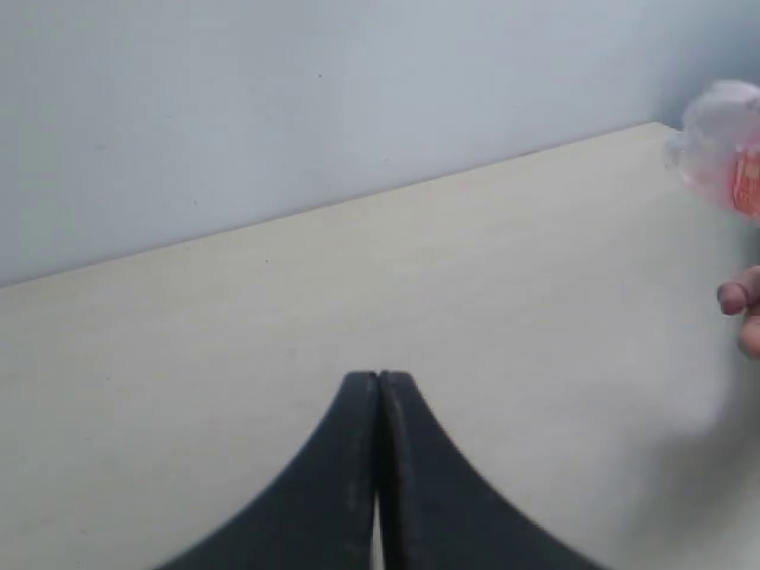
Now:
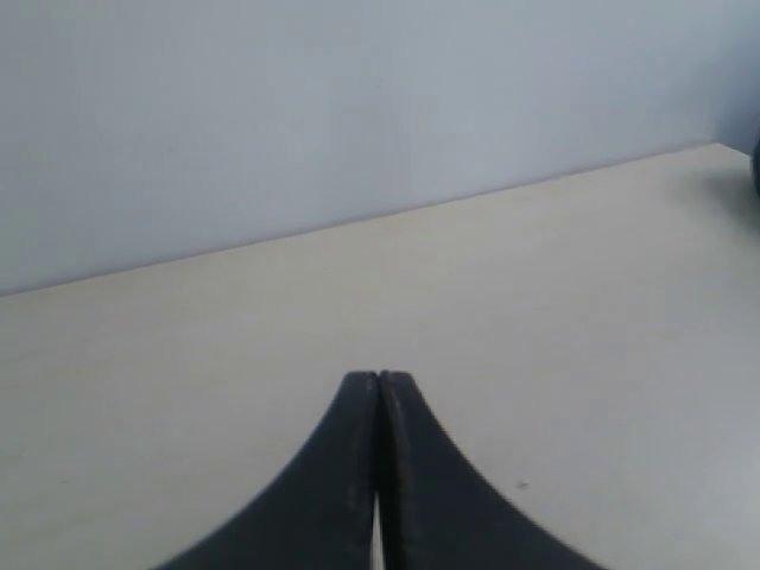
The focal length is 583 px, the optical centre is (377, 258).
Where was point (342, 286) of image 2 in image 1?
[286, 280]
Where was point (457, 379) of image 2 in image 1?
[402, 368]
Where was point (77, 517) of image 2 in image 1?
[5, 533]
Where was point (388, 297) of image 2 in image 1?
[333, 288]
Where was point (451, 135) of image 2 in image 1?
[393, 122]
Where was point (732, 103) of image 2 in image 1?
[668, 83]
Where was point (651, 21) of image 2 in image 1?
[586, 3]
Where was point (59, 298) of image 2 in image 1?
out of view
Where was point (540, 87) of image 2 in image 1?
[480, 71]
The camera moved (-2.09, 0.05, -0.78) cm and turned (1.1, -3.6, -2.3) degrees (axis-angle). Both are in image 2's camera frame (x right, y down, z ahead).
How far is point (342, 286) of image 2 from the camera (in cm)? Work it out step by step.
Match in image 1: (286, 280)
Lens distortion: small
Without the rotation = (286, 280) rotated by (-1.1, 3.6, 2.3) degrees = (322, 288)
Disparity in x = 322 - 342 = -20 px
Pixels from centre = 322 - 377 = -55 px
Depth = (focal length * move right - pixels from centre * move ahead) / disparity = (583 * (-2.09) - (-55) * (-0.78)) / (-20) = (-1218.47 - 42.9) / (-20) = -1261.37 / (-20) = 63.1 cm
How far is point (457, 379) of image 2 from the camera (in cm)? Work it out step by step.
Match in image 1: (402, 368)
Lens distortion: small
Without the rotation = (402, 368) rotated by (-1.1, 3.6, 2.3) degrees = (434, 382)
Disparity in x = 434 - 457 = -23 px
Pixels from centre = 434 - 377 = 57 px
Depth = (focal length * move right - pixels from centre * move ahead) / disparity = (583 * (-2.09) - 57 * (-0.78)) / (-23) = (-1218.47 - (-44.46)) / (-23) = -1174.01 / (-23) = 51.0 cm
